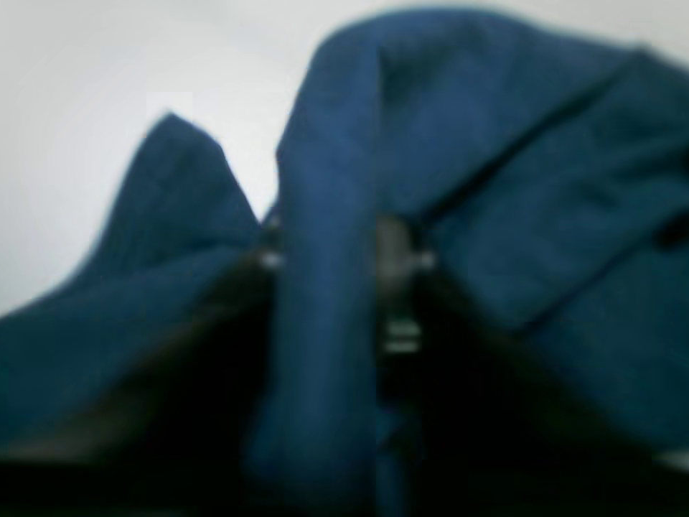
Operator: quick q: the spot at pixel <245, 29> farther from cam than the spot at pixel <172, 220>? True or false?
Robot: True.
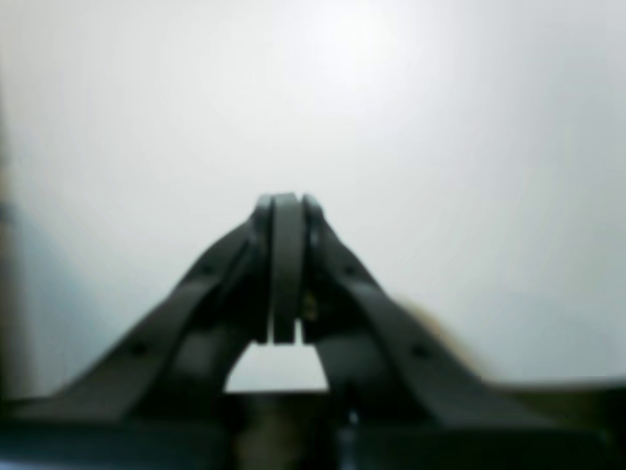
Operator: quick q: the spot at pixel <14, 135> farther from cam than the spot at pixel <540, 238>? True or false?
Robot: True.
